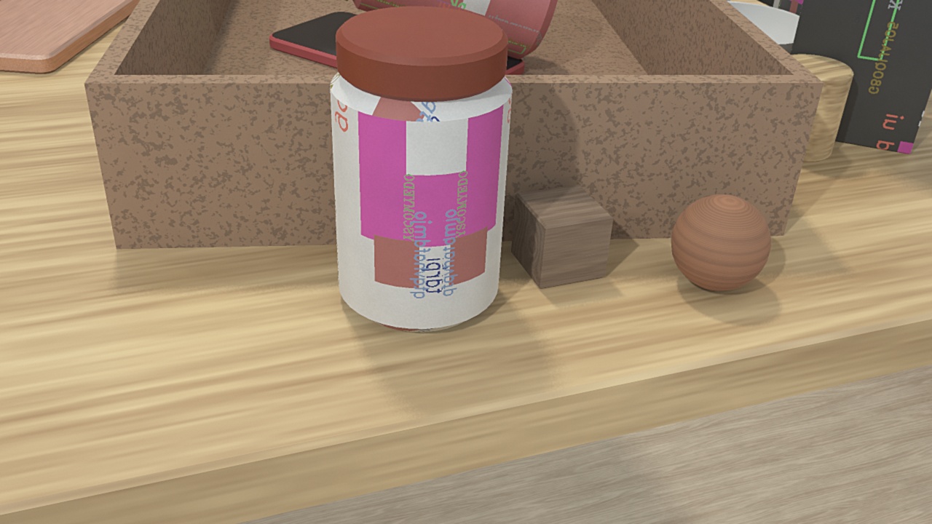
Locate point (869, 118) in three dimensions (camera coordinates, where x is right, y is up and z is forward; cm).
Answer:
(22.4, 7.9, 50.2)

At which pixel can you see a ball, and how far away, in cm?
(721,242), 35.5 cm

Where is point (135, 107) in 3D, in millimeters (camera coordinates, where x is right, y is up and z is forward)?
(-130, 61, 356)

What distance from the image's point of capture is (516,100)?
0.371m

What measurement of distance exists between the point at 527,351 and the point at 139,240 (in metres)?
0.175

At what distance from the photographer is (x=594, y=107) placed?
376 mm

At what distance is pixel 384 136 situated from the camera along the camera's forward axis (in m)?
0.299

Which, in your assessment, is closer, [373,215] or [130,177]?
[373,215]

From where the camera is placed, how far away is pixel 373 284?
333 millimetres

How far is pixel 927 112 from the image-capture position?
1.833ft

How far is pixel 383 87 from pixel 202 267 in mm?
134

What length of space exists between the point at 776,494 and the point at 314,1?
46.42 inches

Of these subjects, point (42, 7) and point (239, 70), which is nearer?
point (239, 70)

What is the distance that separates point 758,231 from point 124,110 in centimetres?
25.5

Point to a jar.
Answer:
(419,164)

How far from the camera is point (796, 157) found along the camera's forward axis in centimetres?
40.0

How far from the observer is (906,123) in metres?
0.496

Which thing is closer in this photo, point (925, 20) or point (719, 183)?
point (719, 183)

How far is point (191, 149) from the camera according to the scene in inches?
14.48
